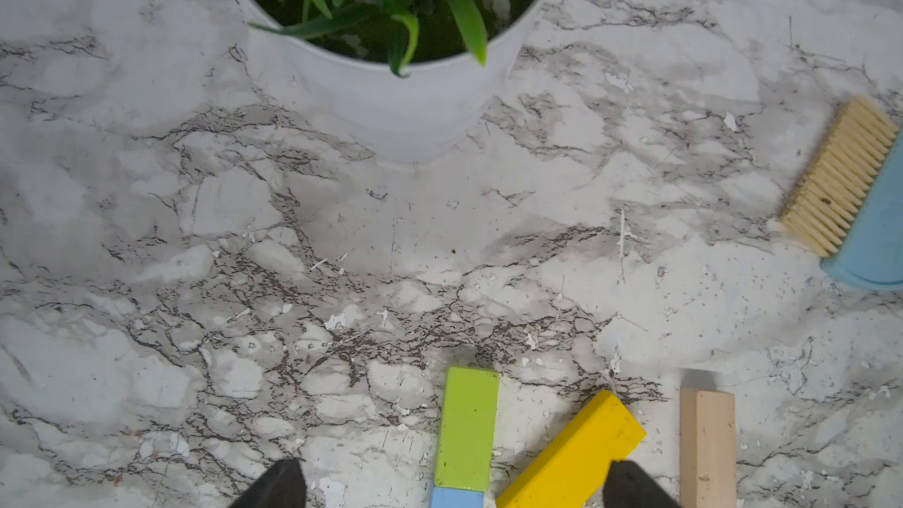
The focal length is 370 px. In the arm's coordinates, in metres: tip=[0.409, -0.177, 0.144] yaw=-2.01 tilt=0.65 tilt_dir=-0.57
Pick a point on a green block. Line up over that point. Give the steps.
Green block: pixel (467, 428)
Spot straight below the gripper: (428, 396)
Offset right in the image ≈ 0.021 m
Offset up in the image ≈ -0.014 m
Image right, in the arm's axes = (cos(yaw), sin(yaw)) = (cos(-2.01), sin(-2.01)) = (-0.425, -0.905)
Image up, in the arm's axes = (-sin(yaw), cos(yaw)) = (0.905, -0.425)
Move = offset right * image right + offset up * image up = 0.021 * (-0.425, -0.905) + (-0.014) * (0.905, -0.425) = (-0.022, -0.013) m
Target = tip + move = (0.409, -0.177) + (-0.022, -0.013) = (0.387, -0.190) m
Distance to move = sqrt((-0.022)^2 + (-0.013)^2) = 0.026 m
Lined up already (within 0.02 m)? 0.026 >= 0.02, so no
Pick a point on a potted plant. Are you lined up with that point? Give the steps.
Potted plant: pixel (403, 100)
Spot straight below the gripper: (428, 396)
Offset right in the image ≈ -0.015 m
Offset up in the image ≈ 0.117 m
Image right, in the arm's axes = (cos(yaw), sin(yaw)) = (cos(-2.01), sin(-2.01)) = (-0.425, -0.905)
Image up, in the arm's axes = (-sin(yaw), cos(yaw)) = (0.905, -0.425)
Move = offset right * image right + offset up * image up = -0.015 * (-0.425, -0.905) + 0.117 * (0.905, -0.425) = (0.112, -0.036) m
Target = tip + move = (0.409, -0.177) + (0.112, -0.036) = (0.521, -0.213) m
Distance to move = sqrt(0.112^2 + (-0.036)^2) = 0.118 m
Lined up (within 0.02 m)? 0.118 >= 0.02, so no
